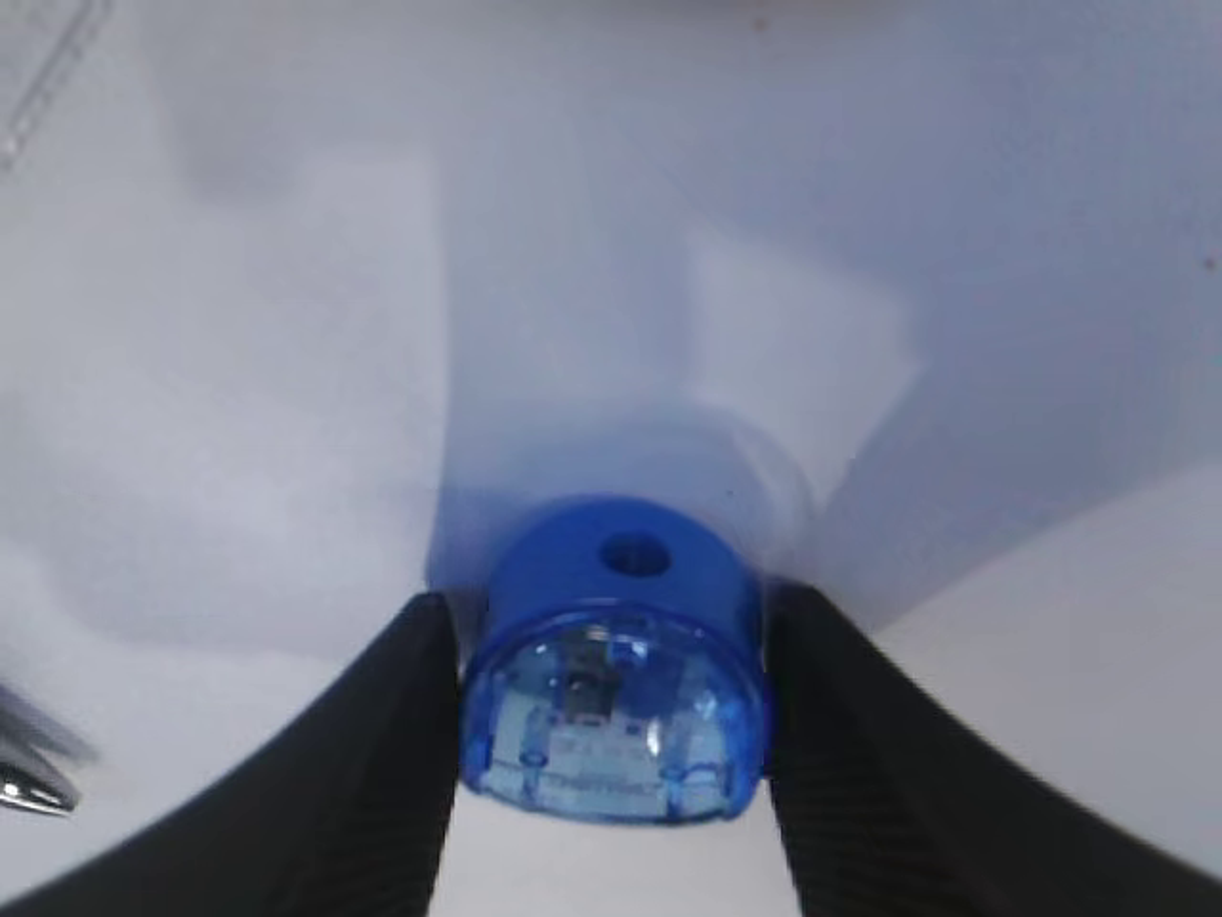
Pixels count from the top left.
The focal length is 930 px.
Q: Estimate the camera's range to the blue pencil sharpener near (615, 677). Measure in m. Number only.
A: 0.102
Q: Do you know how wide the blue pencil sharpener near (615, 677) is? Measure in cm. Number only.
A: 3.3
